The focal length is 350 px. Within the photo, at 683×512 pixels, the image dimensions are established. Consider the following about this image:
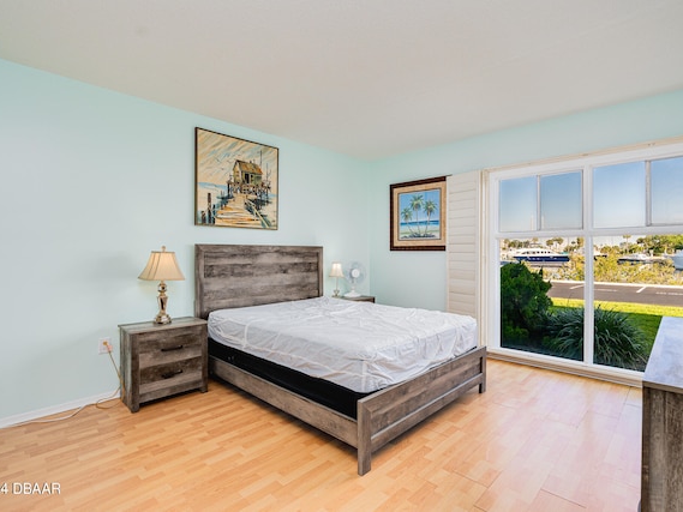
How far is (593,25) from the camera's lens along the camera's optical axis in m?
2.10

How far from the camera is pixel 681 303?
3097 mm

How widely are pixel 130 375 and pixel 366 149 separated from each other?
363 centimetres

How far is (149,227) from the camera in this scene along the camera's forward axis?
321cm

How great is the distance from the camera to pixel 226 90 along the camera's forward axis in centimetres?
299

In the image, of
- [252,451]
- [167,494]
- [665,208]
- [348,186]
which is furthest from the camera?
[348,186]

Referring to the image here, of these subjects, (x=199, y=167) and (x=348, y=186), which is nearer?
(x=199, y=167)

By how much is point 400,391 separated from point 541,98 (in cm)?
280

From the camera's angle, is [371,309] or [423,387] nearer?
[423,387]

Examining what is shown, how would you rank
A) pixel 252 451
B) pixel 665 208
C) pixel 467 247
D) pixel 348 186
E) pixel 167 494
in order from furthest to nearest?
1. pixel 348 186
2. pixel 467 247
3. pixel 665 208
4. pixel 252 451
5. pixel 167 494

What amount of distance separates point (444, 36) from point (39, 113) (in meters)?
2.96

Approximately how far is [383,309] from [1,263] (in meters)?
2.99

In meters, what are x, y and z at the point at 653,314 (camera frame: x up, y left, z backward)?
(-0.55, -2.93, -3.27)

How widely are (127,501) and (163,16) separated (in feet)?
8.52

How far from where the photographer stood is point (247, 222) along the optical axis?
3.89 meters

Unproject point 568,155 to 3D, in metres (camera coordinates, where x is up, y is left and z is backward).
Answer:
(1.00, -2.26, -3.48)

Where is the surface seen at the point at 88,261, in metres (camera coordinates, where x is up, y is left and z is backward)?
(-0.05, 2.03, -2.88)

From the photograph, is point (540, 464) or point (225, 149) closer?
point (540, 464)

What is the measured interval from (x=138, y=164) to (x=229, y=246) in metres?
1.08

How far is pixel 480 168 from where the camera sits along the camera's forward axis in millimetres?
4118

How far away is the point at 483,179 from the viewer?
13.2 ft

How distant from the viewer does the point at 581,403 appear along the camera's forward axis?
2.81 meters

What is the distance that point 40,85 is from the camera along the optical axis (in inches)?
106
